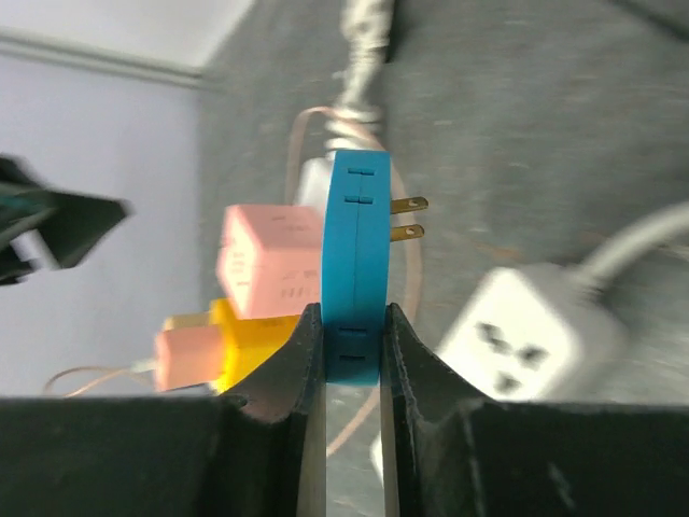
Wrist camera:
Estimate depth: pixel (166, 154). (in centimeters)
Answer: 81.5 cm
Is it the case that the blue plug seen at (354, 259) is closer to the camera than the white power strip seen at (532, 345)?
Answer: yes
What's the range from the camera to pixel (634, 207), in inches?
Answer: 6.9 in
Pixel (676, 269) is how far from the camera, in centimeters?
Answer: 16.4 cm
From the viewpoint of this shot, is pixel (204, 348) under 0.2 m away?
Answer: no
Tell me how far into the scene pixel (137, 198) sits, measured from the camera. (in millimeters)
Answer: 793 mm
